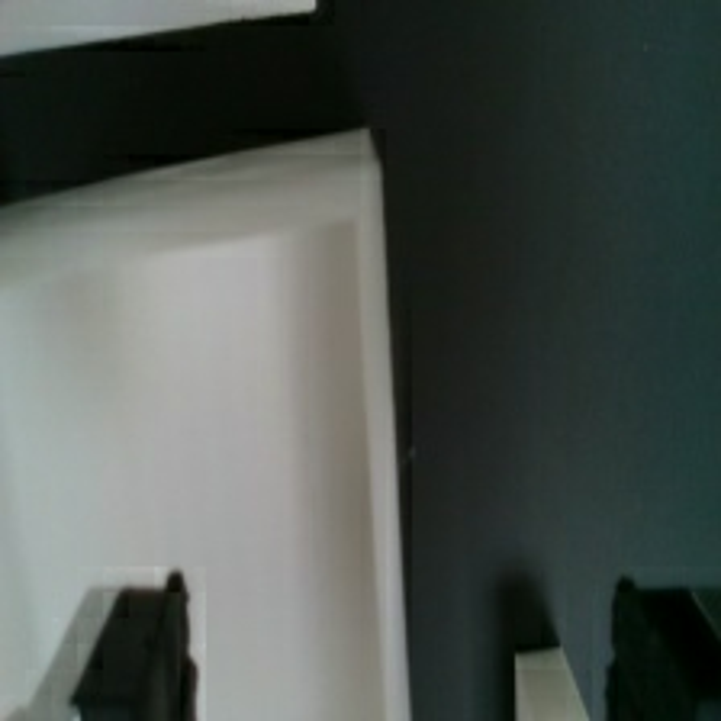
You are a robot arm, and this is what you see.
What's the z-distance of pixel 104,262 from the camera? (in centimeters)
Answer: 19.2cm.
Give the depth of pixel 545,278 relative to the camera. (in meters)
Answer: 0.197m.
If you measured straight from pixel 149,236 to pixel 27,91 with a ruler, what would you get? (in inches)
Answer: 2.1in.
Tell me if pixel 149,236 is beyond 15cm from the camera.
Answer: Yes.
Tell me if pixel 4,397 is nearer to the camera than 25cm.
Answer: Yes.
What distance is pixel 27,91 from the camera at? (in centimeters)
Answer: 18.4cm.
